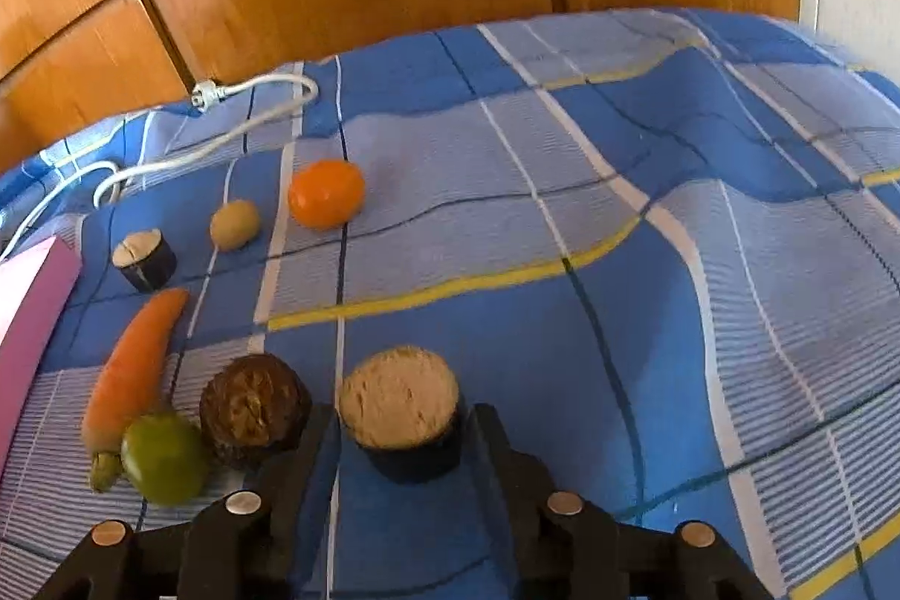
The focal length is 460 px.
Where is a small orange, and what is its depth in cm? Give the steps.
Position in the image: (328, 193)
Edge pixels: (287, 197), (366, 193)
Size in the image = sqrt((366 - 287)^2 + (197 - 193)^2) = 79 px
Actual size: about 3.9 cm
Distance = focal length * actual size / size in the image = 460 * 3.9 / 79 = 22.7 cm
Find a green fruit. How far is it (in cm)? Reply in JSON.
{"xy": [164, 457], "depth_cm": 12.6}
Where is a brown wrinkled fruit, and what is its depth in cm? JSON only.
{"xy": [255, 411], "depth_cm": 13.7}
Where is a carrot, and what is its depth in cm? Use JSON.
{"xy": [134, 363], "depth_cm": 16.9}
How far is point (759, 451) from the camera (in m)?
0.10
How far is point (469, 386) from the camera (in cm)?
14.8
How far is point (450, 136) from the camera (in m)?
0.26
